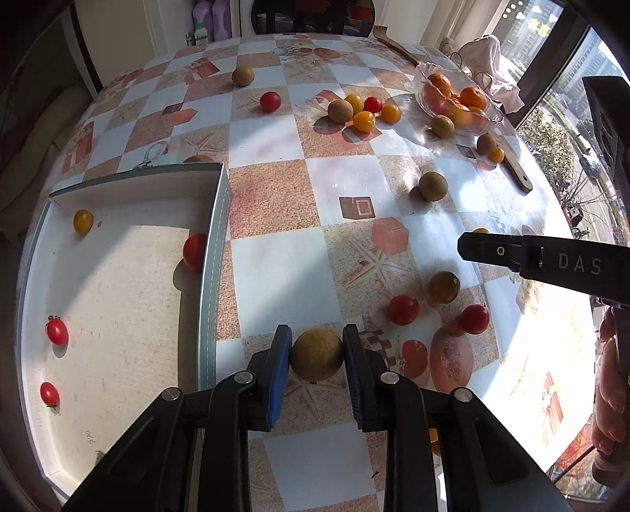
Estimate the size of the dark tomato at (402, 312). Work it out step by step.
Physical size ≈ 1.9 cm
Endpoints: (398, 325), (408, 295)
Size in pixels = √((408 - 398)² + (325 - 295)²) = 32 px
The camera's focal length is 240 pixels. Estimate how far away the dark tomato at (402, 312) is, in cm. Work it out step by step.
Distance = focal length × physical size / size in pixels = 240 × 1.9 / 32 = 14.2 cm
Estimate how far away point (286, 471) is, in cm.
11.6
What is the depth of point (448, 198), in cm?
19.3
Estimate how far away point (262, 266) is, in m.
0.16
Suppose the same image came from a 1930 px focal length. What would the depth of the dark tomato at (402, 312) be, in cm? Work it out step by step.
Distance = focal length × physical size / size in pixels = 1930 × 1.9 / 32 = 114.6 cm
